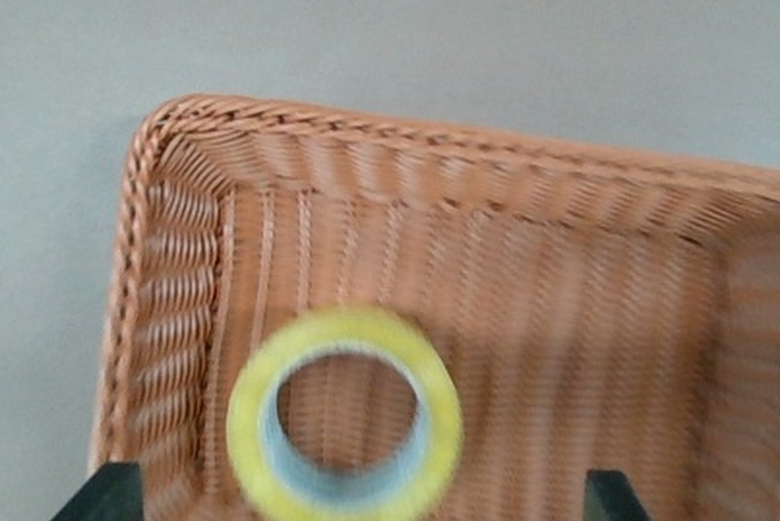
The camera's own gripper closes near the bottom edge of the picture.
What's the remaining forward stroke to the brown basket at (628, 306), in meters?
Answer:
0.252
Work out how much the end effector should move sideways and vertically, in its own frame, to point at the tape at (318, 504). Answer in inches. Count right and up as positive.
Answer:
(-1.4, -3.6)
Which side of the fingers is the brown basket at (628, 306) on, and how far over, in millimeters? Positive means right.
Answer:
129
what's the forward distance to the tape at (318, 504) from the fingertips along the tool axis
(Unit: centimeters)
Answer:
19.5
